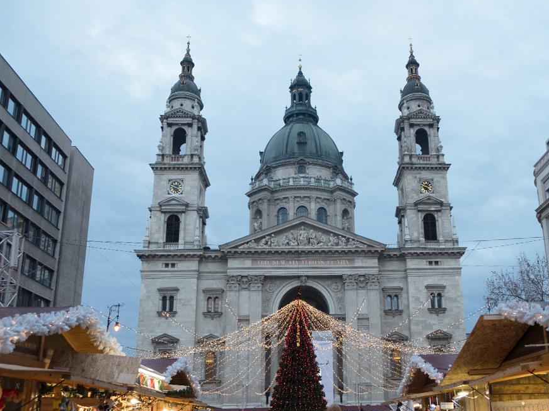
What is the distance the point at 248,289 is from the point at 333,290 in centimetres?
717

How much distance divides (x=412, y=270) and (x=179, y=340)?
20234 mm

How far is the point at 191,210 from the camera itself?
156ft

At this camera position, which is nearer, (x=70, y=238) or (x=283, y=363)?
(x=283, y=363)

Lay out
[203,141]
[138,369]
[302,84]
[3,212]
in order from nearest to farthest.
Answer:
[138,369], [3,212], [203,141], [302,84]

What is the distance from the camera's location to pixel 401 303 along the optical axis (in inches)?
1750

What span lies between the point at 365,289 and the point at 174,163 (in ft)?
66.6

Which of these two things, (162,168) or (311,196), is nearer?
(162,168)

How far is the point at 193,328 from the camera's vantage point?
43.3 meters

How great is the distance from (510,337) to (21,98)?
26899 mm

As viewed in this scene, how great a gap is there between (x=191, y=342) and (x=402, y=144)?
1048 inches

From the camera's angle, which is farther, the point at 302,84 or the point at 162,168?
the point at 302,84

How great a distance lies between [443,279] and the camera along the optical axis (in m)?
44.5

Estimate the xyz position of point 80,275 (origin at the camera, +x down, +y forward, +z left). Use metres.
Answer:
(6.97, 53.23, 18.86)

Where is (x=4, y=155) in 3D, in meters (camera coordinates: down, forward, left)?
(-3.15, 35.53, 17.17)

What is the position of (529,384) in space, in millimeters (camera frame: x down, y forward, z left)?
(3115, 8809, -4430)

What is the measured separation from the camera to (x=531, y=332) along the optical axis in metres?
8.11

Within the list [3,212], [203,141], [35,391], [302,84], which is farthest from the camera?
[302,84]

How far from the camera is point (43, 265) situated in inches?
1782

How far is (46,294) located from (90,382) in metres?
42.2

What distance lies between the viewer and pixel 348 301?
143 feet

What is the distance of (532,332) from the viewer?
805 cm

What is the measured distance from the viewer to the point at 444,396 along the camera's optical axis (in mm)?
13374
